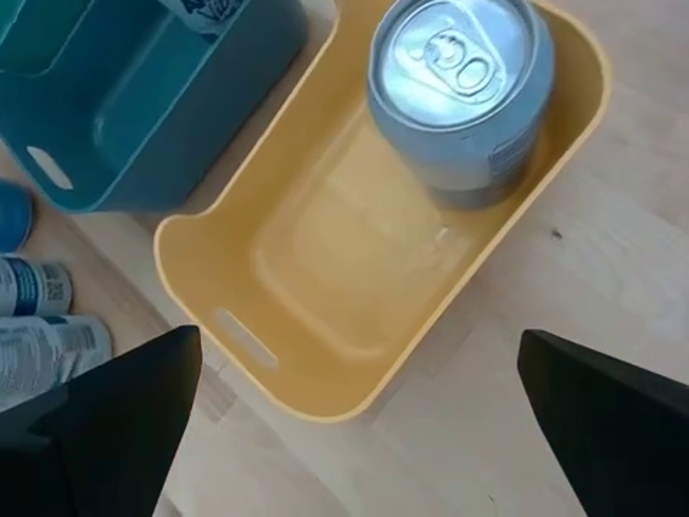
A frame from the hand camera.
Distance between the surface at 401,496 and the surface at 491,226 please
(a) 94 mm (b) 163 mm (c) 496 mm (d) 284 mm
(b) 163 mm
Identify the one closer to the camera: the surface at 402,148 or the surface at 401,496.
(a) the surface at 402,148 (b) the surface at 401,496
(a) the surface at 402,148
How far apart, point to point, are the surface at 411,359 and the surface at 128,203?
(a) 111 mm (b) 37 mm (c) 64 mm (d) 194 mm
(d) 194 mm
